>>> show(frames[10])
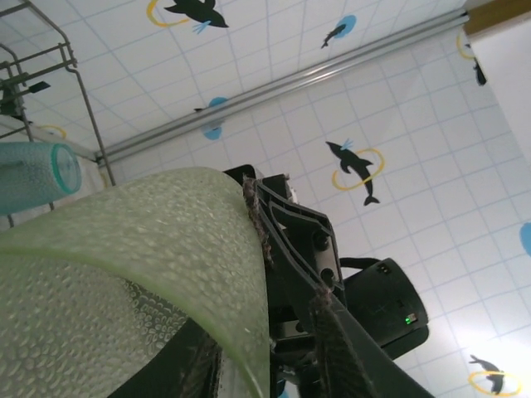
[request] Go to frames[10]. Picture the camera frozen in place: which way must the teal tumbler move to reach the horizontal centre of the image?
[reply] right
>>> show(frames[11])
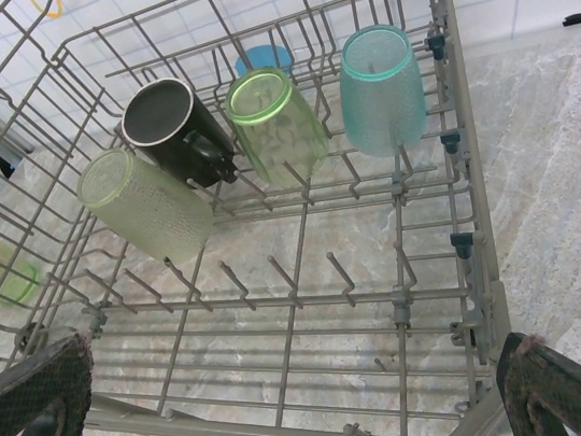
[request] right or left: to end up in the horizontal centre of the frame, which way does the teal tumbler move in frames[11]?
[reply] left
